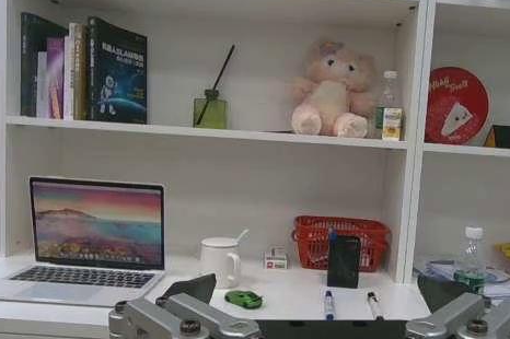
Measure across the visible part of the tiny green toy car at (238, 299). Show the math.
Physical span ≈ 7.1 cm
Edges: (225, 298), (261, 301)
Apparent span = √((261 - 225)² + (301 - 298)²) = 36 px
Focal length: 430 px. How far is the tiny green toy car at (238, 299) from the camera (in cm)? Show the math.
Distance = focal length · physical span / apparent span = 430 · 7.1 / 36 = 84.8 cm
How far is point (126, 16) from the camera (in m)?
1.170
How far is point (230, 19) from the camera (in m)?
1.177
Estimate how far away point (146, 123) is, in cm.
116.8
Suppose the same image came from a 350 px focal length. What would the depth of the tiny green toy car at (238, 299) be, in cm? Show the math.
Distance = focal length · physical span / apparent span = 350 · 7.1 / 36 = 69.0 cm
